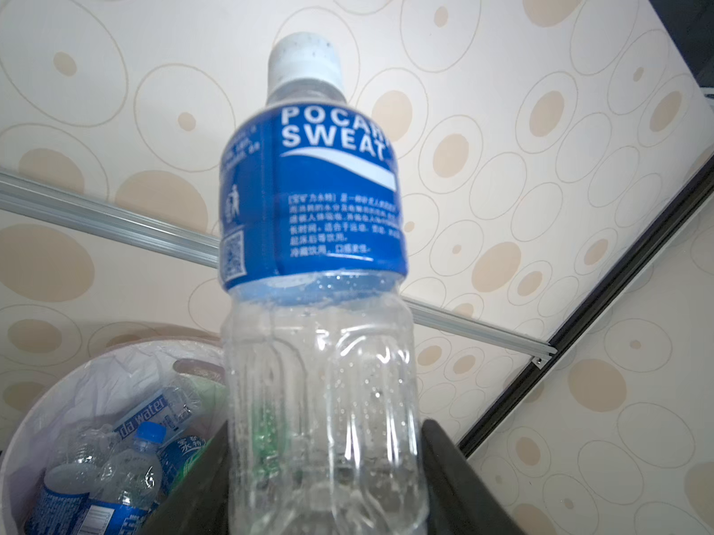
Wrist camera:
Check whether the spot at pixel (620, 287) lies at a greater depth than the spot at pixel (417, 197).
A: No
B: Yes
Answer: B
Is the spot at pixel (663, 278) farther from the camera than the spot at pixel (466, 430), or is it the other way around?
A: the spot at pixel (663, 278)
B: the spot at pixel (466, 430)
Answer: B
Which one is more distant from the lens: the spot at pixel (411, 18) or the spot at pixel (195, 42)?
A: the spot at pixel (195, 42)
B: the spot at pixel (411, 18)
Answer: B
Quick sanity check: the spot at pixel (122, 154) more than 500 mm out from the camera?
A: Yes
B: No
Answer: B
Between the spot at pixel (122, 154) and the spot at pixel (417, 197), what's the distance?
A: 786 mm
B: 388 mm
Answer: B
